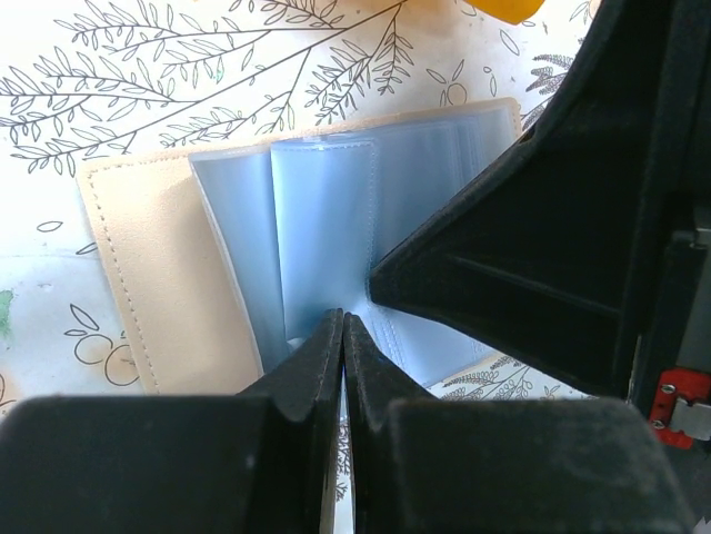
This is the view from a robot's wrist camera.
How far is pixel x=214, y=20 from where the picture was taken, in m? Digits only. 0.131
Pixel x=302, y=20 and pixel x=148, y=334: distance, in m? Digits only. 0.112
whats closer to the camera pixel x=509, y=270 or pixel x=691, y=310 pixel x=691, y=310
If I'm looking through this camera, how far away is pixel x=152, y=40, in m? Digits only. 0.125
Is pixel x=527, y=189 farther from the camera than pixel x=302, y=20, or is it the other way around? pixel x=302, y=20
